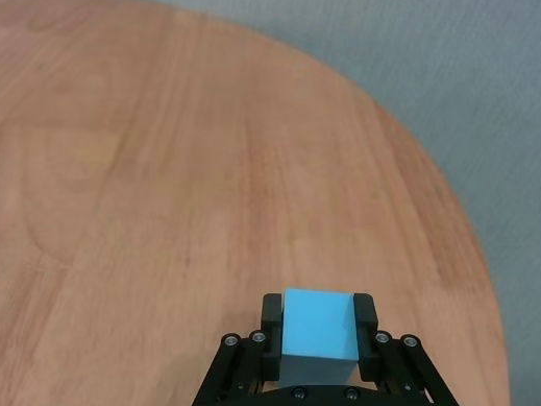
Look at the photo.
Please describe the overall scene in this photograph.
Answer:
A black gripper at the bottom of the view holds a light blue block between its two fingers. Below it is a wooden surface with a curved edge and visible grain. A plain blue-grey surface is visible beyond the edge.
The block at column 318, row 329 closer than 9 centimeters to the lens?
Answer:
no
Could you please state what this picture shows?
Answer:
The picture shows a black gripper grasping a light blue block above a wooden surface with a rounded edge.
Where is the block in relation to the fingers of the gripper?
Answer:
Between the two fingers
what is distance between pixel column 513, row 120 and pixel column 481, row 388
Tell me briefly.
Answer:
Around 35.9 centimeters.
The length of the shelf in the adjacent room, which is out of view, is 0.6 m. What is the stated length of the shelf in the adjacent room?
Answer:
The stated length of the shelf is 0.6 m.
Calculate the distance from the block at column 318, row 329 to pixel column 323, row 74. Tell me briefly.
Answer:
approx 29.5 centimeters
